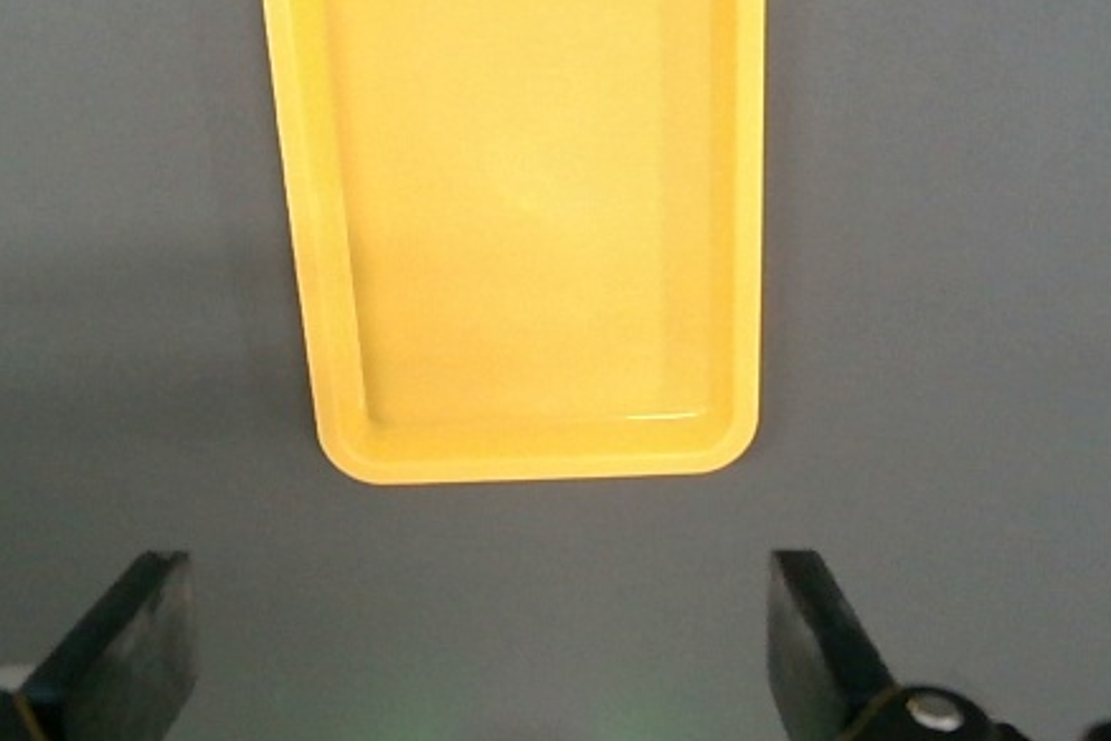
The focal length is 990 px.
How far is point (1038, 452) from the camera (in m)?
0.62
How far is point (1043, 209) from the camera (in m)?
0.57
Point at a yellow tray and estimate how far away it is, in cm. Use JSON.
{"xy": [516, 90], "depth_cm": 55.9}
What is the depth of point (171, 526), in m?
0.65
